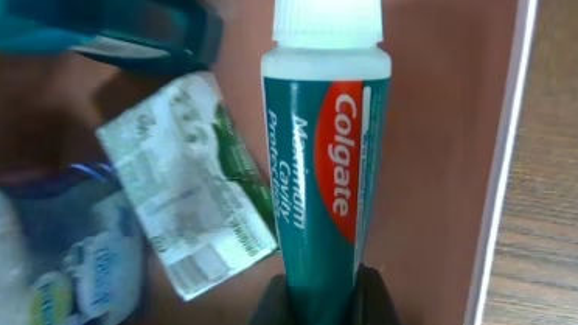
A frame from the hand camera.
Along the viewing direction, how far away is point (25,129)? I need it in cm. Format: JSON
Answer: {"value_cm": 22.7}
Along the viewing direction, how far away is point (149,198)? I need it in cm. Format: JSON
Answer: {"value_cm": 21.4}
Along the viewing direction, how far away is point (125,95)? I need it in cm. Format: JSON
Answer: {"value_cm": 24.7}
Along the viewing direction, how far away is point (288,285)? I need it in cm. Format: JSON
Answer: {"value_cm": 8.7}
Along the viewing direction, how far away is point (510,84)? I need it in cm. Format: JSON
Answer: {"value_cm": 13.1}
Along the viewing direction, how far away is point (333,94)? I need it in cm. Format: JSON
Answer: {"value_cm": 7.2}
